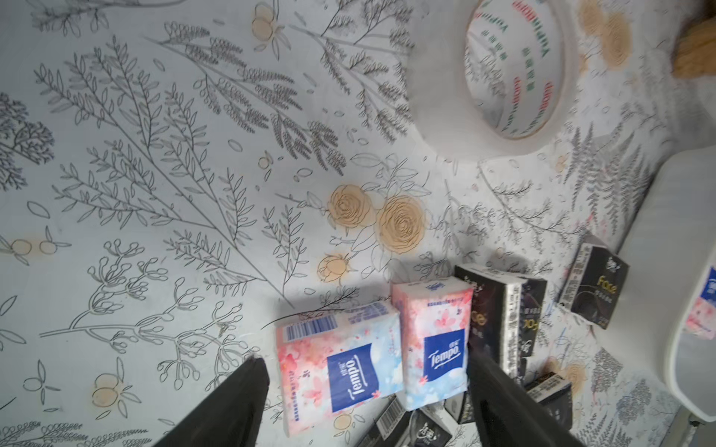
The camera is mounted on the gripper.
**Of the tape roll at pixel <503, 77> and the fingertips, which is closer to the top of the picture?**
the tape roll at pixel <503, 77>

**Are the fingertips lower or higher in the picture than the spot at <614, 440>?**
higher

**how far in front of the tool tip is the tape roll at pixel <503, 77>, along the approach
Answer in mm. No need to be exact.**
159mm

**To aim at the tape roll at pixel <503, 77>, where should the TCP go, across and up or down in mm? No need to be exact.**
109mm right, then 95mm up

